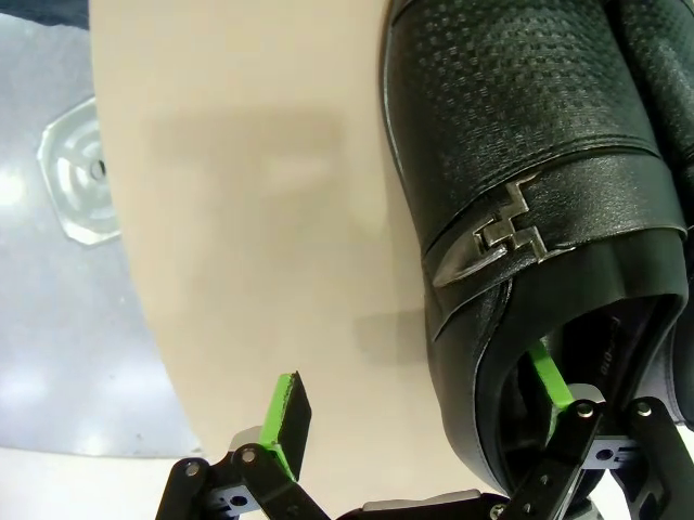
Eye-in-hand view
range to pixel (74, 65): 779 mm
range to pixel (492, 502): 72 mm
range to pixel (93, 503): 1403 mm
